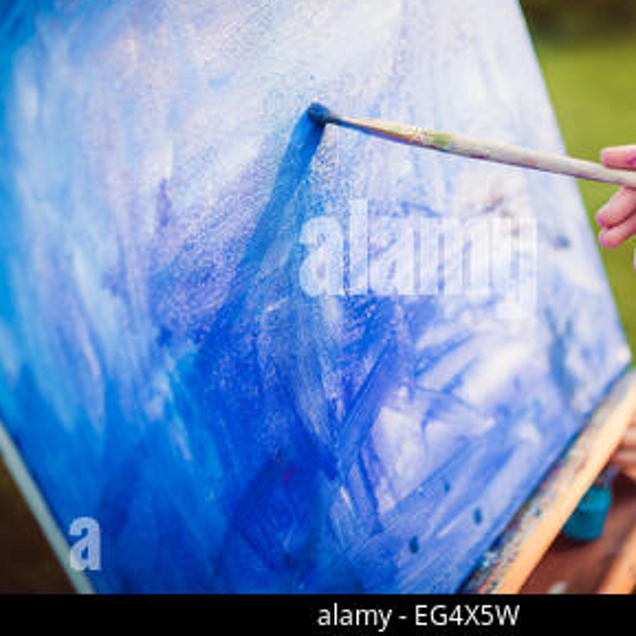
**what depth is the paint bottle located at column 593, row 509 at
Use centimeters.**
53.6 cm.

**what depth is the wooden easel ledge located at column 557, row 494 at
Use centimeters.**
49.9 cm.

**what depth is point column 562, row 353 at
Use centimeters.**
53.6 cm.

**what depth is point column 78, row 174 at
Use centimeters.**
33.4 cm.

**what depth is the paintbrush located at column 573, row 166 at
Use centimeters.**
40.0 cm.

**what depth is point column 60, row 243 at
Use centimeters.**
33.4 cm.

